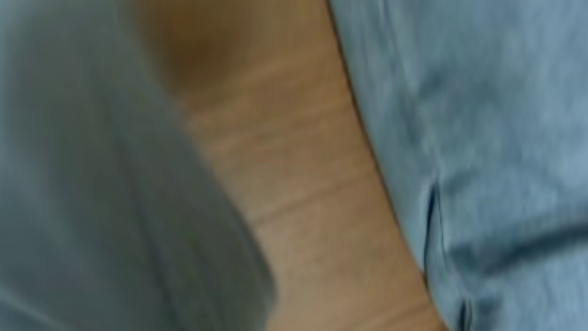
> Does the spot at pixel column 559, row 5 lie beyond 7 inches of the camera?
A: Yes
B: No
A
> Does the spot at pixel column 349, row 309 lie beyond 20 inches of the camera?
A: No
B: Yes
A
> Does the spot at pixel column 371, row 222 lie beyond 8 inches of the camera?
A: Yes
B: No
A
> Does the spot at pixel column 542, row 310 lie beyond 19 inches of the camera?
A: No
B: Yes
A
